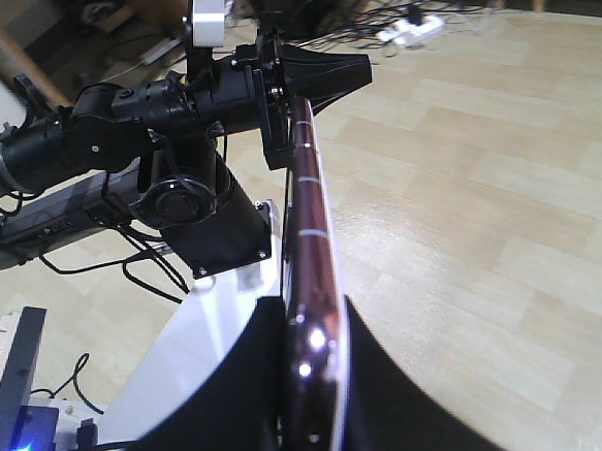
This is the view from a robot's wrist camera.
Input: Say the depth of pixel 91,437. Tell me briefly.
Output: It's about 0.49 m away.
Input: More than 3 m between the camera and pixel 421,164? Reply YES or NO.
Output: NO
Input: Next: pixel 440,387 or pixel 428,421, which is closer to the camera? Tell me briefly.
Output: Pixel 428,421 is the nearer one.
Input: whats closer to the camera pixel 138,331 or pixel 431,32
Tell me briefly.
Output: The nearer one is pixel 138,331.
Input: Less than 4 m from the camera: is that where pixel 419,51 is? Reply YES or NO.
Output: YES
